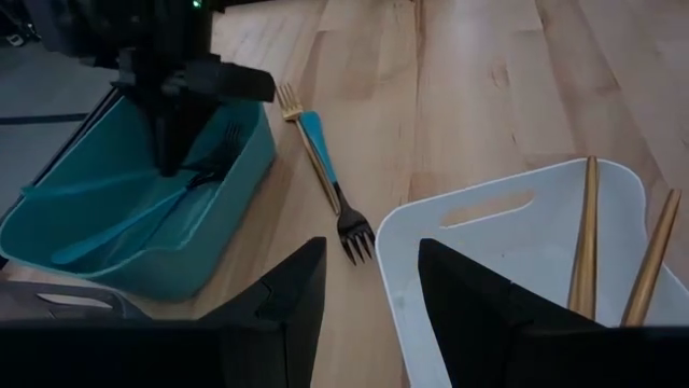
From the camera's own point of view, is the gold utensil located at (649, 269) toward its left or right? right
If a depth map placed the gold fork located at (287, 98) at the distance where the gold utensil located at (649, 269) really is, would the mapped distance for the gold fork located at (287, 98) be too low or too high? too low
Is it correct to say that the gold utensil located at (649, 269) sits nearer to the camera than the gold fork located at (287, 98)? yes
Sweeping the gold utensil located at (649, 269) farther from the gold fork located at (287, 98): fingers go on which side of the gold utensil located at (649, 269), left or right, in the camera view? left
